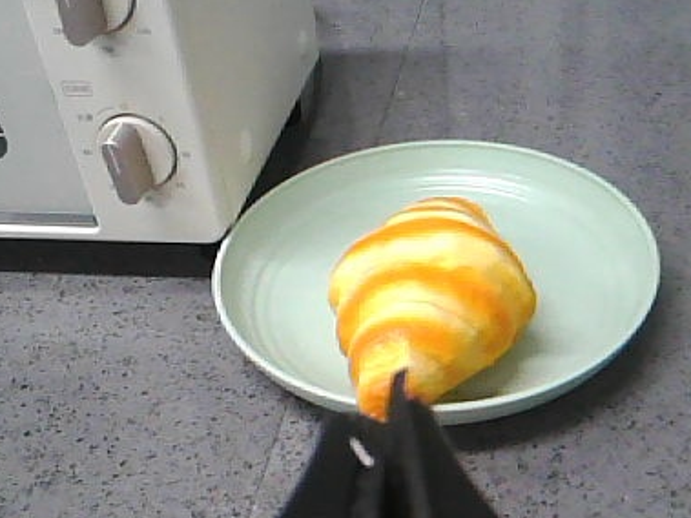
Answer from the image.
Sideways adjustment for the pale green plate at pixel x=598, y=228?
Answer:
10.6cm right
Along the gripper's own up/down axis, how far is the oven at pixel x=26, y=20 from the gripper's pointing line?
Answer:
2.3cm up
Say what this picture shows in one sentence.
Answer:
A dark gripper is near a croissant on a light green plate, beside a cream toaster oven on a speckled grey surface.
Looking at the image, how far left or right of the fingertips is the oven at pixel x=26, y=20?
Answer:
14.4cm left
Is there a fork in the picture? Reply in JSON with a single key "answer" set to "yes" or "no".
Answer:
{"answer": "no"}
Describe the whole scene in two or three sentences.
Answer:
A pale green plate holding a croissant, which may be a toy, sits on a speckled grey surface. To its left is part of a cream-coloured appliance with knobs, which looks like a toaster oven. The dark tip of a gripper reaches in from the bottom, in front of the croissant.
